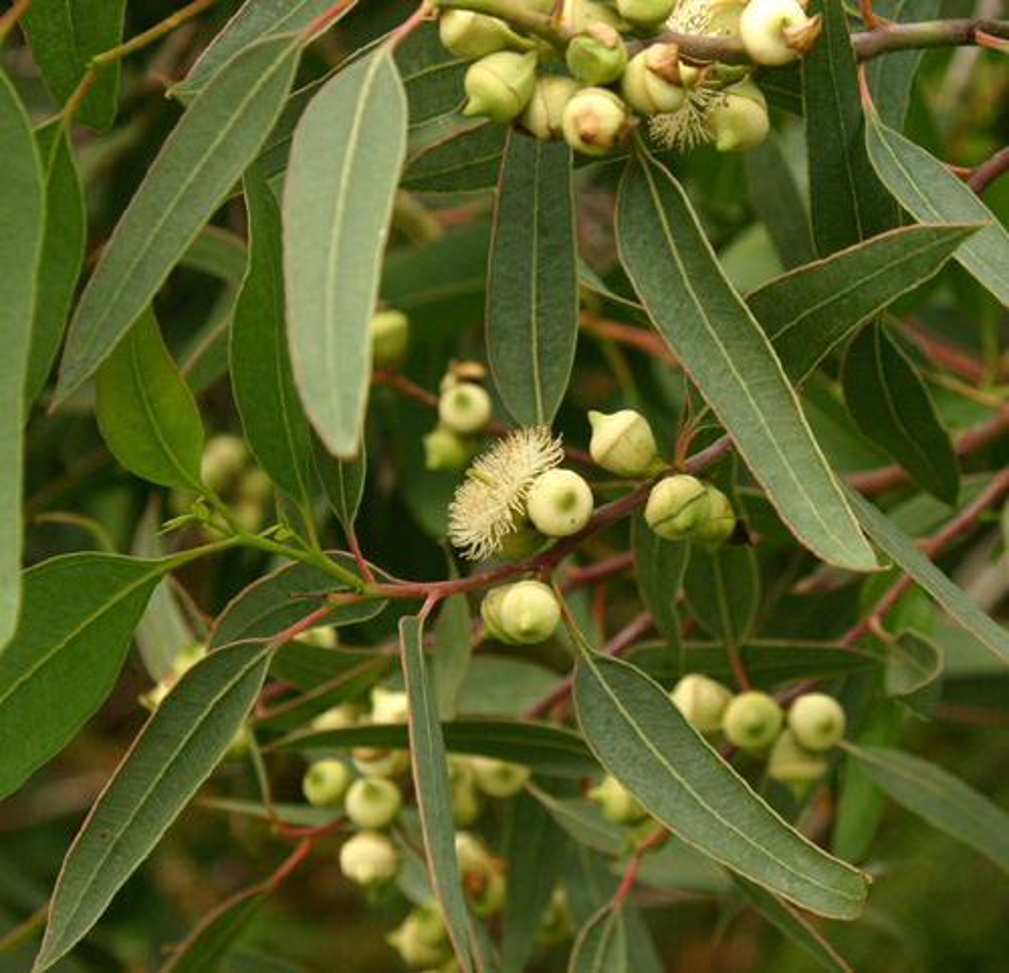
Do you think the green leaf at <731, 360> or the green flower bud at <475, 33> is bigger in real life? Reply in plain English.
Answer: The green leaf wins.
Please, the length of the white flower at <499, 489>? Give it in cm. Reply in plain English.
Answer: I'd put the white flower at <499, 489> at 2.9 centimeters.
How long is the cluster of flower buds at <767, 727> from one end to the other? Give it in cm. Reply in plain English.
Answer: It's about 4.0 centimeters long.
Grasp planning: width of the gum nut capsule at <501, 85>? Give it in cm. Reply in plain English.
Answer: 1.2 centimeters wide.
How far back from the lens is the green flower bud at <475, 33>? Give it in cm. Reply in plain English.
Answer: About 37.4 centimeters from the camera.
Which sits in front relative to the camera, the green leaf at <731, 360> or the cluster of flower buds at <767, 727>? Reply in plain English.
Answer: The green leaf, I think.
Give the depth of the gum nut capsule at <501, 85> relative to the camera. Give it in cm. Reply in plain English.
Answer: The camera is 37.3 centimeters from the gum nut capsule at <501, 85>.
